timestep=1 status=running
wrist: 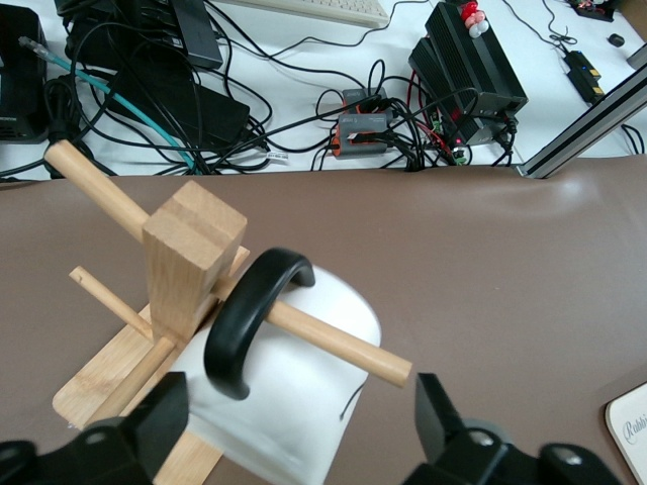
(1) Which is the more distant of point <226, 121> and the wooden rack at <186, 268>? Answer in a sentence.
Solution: Between point <226, 121> and the wooden rack at <186, 268>, the object deeper in the scene is point <226, 121>.
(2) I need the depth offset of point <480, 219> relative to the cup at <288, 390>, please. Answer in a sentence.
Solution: The front-to-back separation from the cup at <288, 390> back to point <480, 219> is 52.9 cm.
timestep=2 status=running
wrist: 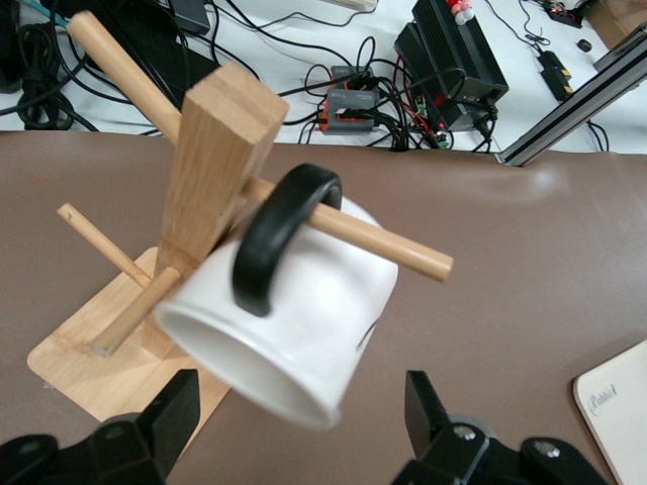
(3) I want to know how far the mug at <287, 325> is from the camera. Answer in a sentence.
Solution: In this image, the depth of the mug at <287, 325> is roughly 15.1 cm.
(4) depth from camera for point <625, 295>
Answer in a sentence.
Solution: Point <625, 295> appears at a camera distance of 79.6 cm.
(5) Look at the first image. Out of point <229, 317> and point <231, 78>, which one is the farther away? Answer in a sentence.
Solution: Of point <229, 317> and point <231, 78>, the one sitting further away is point <231, 78>.
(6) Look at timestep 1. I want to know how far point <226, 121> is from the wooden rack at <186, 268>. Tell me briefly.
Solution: Straight-line distance, point <226, 121> to the wooden rack at <186, 268>: 48.9 cm.
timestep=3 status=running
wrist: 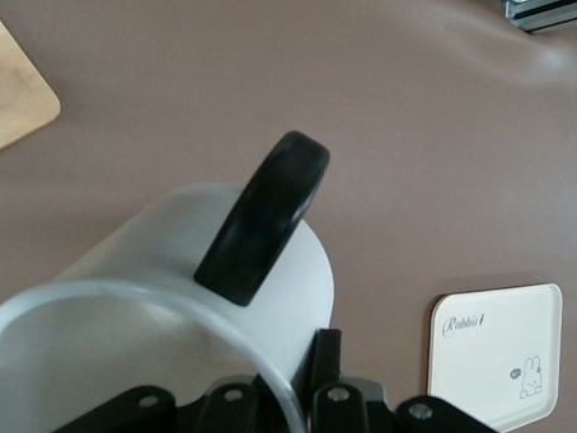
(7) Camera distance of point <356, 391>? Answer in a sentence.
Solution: Point <356, 391> sits 12.1 cm from the camera.
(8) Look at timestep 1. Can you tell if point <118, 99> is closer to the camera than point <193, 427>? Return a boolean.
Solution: False
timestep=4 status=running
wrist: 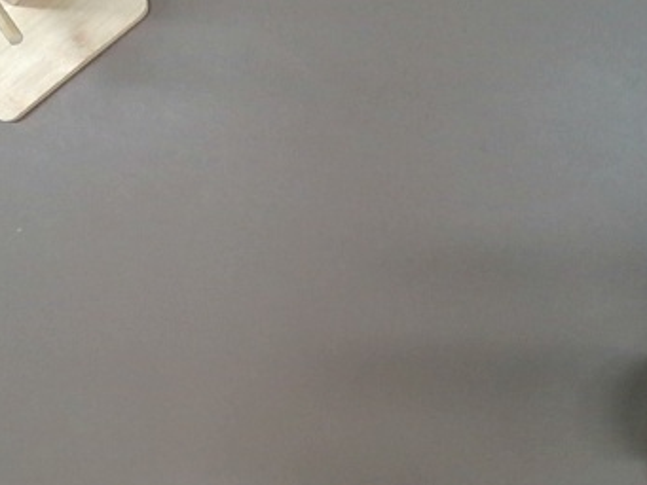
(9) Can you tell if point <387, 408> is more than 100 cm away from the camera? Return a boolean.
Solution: False
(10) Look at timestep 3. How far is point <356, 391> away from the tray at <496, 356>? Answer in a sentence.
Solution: A straight line from point <356, 391> to the tray at <496, 356> would be 70.3 cm long.
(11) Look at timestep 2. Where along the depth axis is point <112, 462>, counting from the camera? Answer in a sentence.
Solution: The estimated depth of point <112, 462> from the camera is 9.2 cm.
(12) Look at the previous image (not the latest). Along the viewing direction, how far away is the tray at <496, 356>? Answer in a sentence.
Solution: From where the picture was taken, the tray at <496, 356> is about 73.3 cm away.
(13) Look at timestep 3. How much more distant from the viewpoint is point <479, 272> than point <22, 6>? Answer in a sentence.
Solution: From the camera, point <479, 272> is more distant than point <22, 6> by 29.2 cm.
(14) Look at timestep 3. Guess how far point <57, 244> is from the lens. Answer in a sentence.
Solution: The distance from the camera to point <57, 244> comes out to 44.1 cm.
